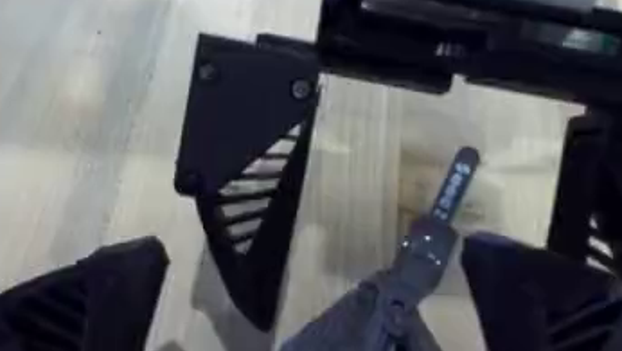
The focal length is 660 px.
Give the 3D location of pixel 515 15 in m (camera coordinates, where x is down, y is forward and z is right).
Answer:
(-0.045, 0.188, 0.058)

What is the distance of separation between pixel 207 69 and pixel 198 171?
0.106ft

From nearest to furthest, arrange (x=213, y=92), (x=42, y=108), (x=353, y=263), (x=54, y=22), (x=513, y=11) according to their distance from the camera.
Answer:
(x=513, y=11) < (x=213, y=92) < (x=353, y=263) < (x=42, y=108) < (x=54, y=22)

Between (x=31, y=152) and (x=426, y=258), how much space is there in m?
0.206

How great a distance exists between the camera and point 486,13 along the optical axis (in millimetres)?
190

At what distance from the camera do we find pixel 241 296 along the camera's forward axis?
231 mm

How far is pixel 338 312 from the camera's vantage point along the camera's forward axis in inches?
9.77

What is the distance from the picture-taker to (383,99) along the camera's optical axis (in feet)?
1.203

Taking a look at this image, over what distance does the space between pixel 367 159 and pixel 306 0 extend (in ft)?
0.370

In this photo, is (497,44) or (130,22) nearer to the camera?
(497,44)

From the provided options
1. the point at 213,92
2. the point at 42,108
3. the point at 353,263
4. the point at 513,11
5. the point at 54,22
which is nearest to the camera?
the point at 513,11

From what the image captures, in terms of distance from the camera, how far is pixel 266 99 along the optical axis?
20.9cm

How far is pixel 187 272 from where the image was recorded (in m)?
0.302

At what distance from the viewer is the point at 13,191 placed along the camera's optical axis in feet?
1.024

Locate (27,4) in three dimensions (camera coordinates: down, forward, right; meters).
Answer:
(-0.095, 0.370, -0.157)

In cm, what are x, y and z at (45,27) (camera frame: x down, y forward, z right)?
(-8.0, 36.3, -14.5)

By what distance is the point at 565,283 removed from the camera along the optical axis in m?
0.151

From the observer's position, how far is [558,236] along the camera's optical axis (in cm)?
22.8

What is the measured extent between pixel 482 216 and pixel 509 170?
0.114 feet

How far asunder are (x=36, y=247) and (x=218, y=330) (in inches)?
3.62

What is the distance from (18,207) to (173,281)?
0.082 metres

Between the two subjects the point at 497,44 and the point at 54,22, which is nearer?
the point at 497,44
